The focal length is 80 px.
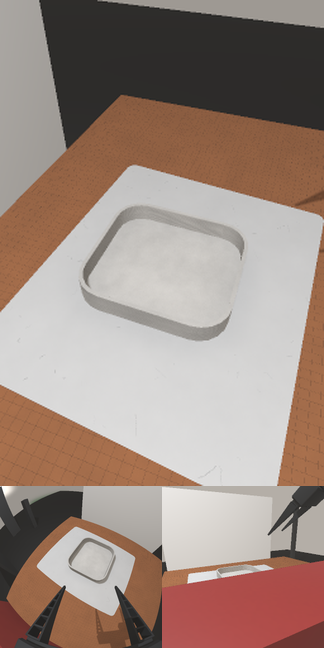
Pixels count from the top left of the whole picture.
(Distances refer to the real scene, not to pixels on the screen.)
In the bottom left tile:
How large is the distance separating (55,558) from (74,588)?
19.1 cm

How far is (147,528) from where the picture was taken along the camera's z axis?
0.461 metres

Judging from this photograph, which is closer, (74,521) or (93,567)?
(93,567)

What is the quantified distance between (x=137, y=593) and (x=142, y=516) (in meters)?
0.602

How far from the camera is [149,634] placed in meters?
0.037

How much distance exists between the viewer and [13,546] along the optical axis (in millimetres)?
1466

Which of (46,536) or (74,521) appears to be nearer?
(74,521)

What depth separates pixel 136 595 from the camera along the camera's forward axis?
0.319 meters

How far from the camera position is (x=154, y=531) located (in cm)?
42.2

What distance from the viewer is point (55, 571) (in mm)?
381

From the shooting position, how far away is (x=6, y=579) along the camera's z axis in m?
1.130

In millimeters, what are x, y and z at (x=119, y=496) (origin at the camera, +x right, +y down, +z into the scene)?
(276, -559, 386)

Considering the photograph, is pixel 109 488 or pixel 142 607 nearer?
pixel 142 607

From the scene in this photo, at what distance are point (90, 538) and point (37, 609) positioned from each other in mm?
467

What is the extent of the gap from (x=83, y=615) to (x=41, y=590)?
22.8 centimetres

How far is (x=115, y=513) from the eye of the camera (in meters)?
0.538

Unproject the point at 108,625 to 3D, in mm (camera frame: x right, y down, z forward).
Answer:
(112, 261, 272)
